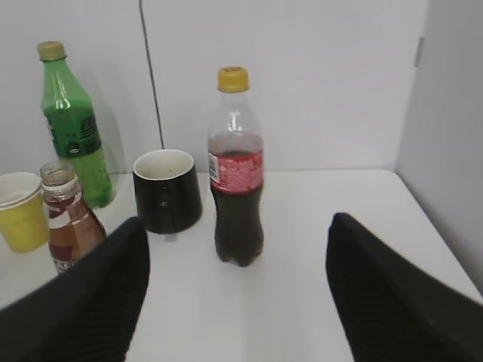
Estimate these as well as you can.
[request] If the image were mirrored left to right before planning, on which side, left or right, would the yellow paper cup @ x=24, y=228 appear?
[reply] right
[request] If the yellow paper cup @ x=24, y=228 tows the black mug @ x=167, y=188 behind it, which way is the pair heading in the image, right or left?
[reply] left
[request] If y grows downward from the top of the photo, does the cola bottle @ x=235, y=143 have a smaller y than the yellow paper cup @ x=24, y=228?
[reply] yes
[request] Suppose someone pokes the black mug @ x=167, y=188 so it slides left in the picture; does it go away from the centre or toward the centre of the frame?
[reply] away from the centre
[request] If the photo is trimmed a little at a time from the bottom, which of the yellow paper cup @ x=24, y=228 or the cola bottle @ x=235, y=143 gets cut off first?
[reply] the yellow paper cup
